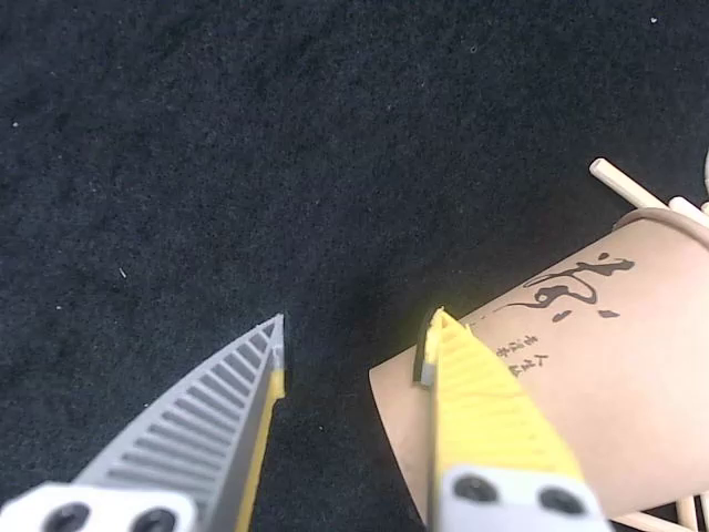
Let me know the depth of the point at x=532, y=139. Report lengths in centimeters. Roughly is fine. Maybe 17 cm.
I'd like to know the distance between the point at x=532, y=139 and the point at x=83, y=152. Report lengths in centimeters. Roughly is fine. Approximately 14 cm.
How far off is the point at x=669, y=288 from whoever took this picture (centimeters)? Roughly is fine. That's 11 cm.
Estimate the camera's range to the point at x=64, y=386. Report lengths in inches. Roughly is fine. I'd estimate 6 in.
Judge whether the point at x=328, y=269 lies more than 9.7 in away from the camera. Nope
